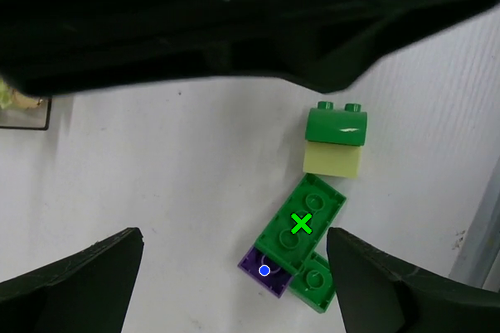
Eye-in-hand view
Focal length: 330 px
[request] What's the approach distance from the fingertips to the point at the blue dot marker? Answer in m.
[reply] 0.009 metres
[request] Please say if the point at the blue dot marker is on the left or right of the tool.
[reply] Right
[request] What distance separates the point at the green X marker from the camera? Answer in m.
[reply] 0.208 metres
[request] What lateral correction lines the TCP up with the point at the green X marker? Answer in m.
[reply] 0.042 metres right
